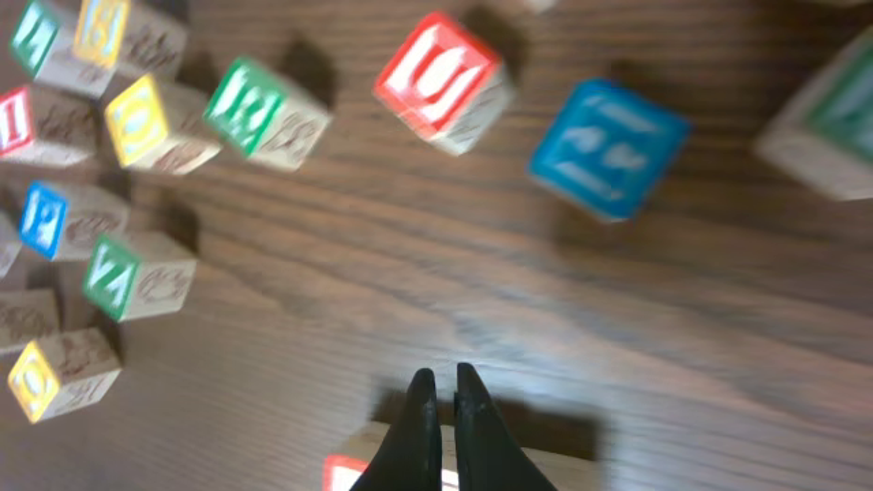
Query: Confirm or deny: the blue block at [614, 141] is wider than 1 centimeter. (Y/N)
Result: Y
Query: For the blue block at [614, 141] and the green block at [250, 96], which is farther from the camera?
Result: green block
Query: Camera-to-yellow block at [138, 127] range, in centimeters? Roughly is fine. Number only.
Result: 19
